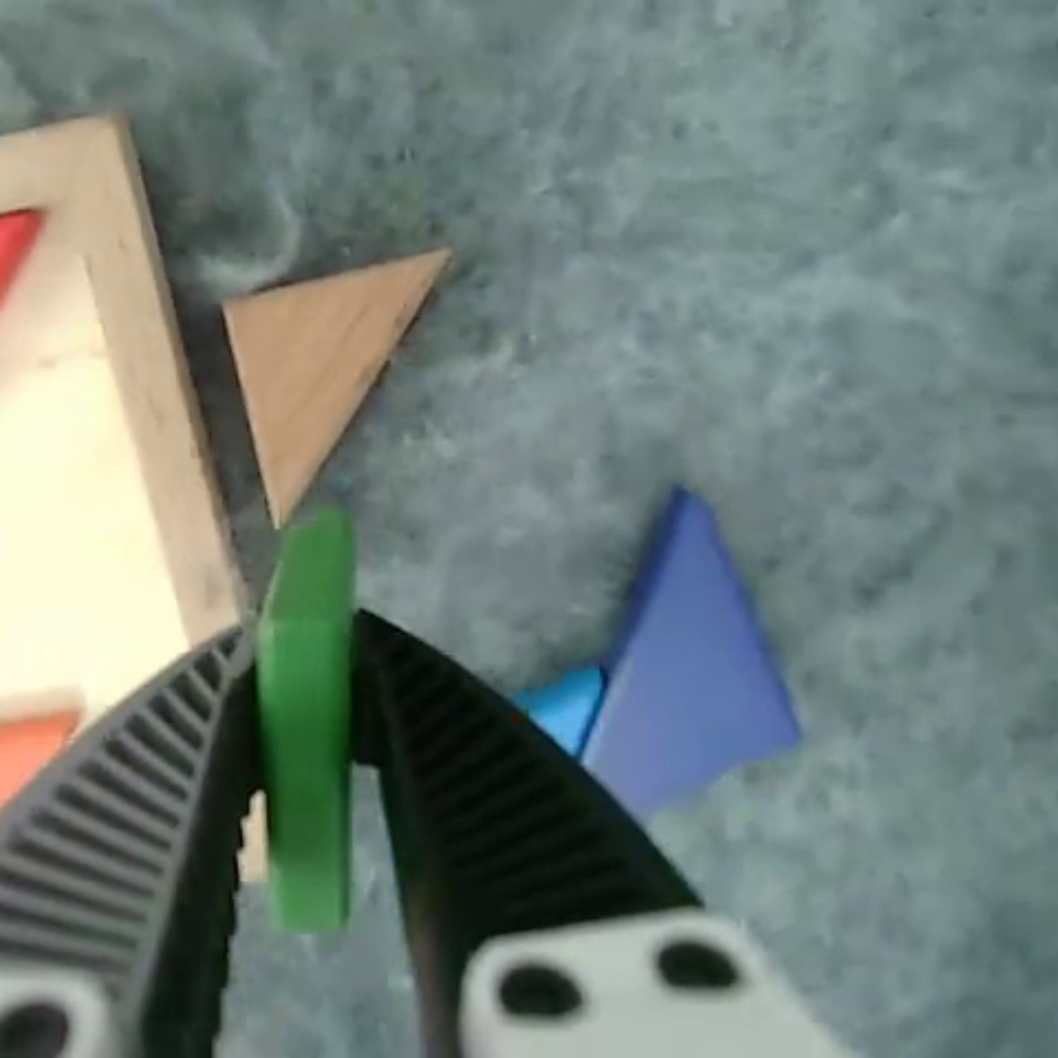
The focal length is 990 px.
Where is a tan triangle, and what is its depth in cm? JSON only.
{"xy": [311, 342], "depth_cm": 14.7}
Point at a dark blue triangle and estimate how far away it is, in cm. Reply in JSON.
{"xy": [693, 706], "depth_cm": 16.3}
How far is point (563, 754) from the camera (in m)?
0.102
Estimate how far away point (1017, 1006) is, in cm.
18.9
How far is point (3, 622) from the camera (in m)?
0.165
